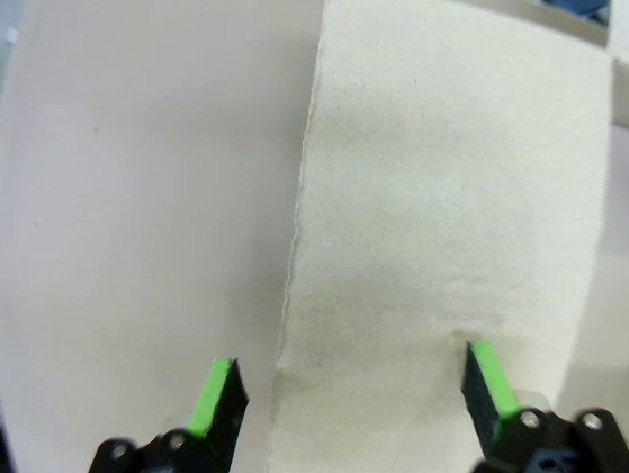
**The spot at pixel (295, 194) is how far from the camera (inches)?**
10.1 inches from the camera.

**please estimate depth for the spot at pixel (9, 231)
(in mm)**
I'd say 284 millimetres.

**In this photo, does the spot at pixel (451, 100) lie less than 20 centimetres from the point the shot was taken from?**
Yep

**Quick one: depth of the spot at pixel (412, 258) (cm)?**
Estimated at 13.8 centimetres.

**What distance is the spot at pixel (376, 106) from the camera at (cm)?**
It's roughly 13.6 centimetres from the lens.

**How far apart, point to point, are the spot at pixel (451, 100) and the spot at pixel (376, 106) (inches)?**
Around 1.1 inches, point to point.

